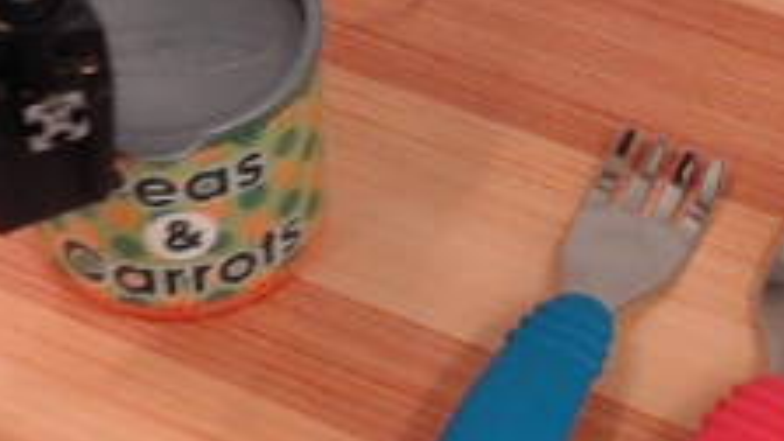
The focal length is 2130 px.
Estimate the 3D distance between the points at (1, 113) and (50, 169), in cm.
2.8
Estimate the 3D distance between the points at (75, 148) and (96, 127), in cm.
1.0
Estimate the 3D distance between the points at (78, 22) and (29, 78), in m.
0.015
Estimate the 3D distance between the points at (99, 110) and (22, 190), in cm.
2.7
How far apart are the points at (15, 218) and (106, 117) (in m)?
0.033
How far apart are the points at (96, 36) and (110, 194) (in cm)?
4.2
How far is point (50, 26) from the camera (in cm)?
36.1
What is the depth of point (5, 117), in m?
0.369
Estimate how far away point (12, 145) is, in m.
0.373
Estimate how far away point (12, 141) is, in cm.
37.3
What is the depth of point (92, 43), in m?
0.367
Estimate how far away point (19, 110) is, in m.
0.361
